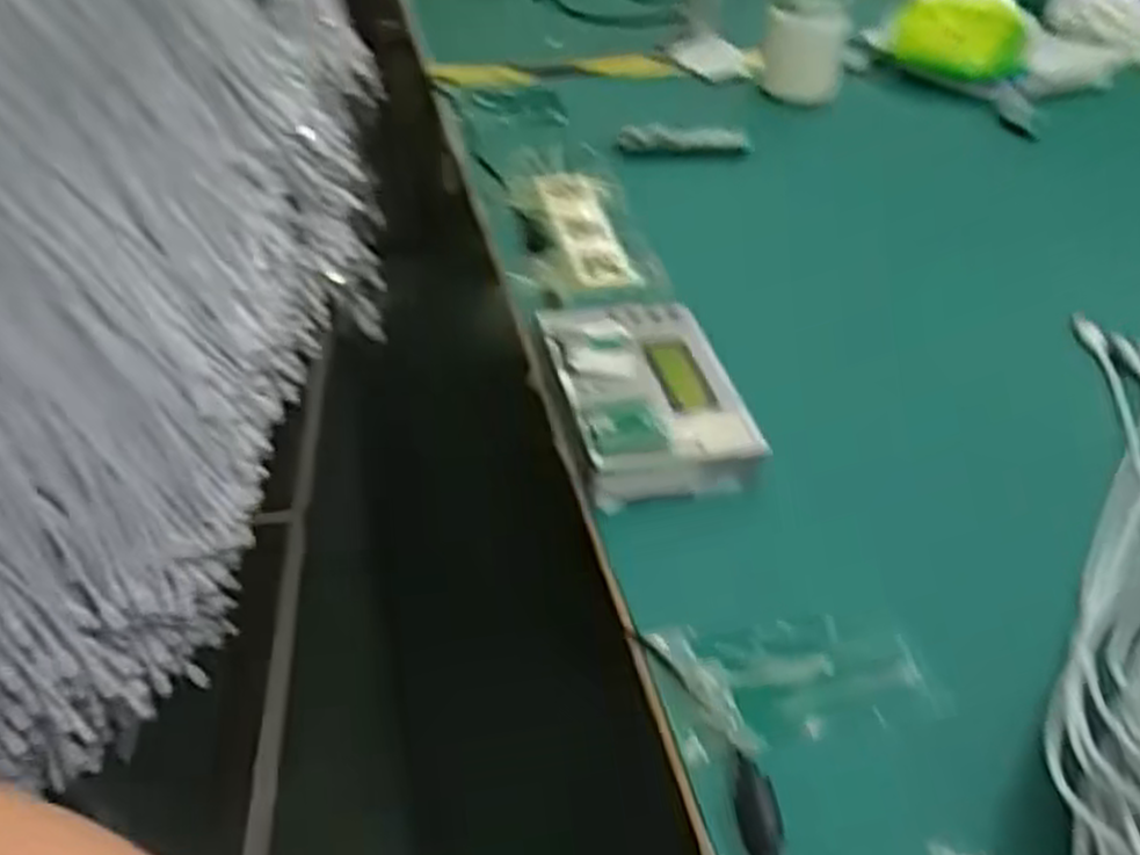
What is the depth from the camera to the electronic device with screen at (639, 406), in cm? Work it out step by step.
Edges: (559, 418), (736, 389)
True span across the view ≈ 10.4 cm
Span in the image = sqrt((736 - 559)^2 + (418 - 389)^2) = 179 px
Focal length ≈ 910 px
Distance from the camera = focal length * true span / span in the image = 910 * 10.4 / 179 = 52.9 cm
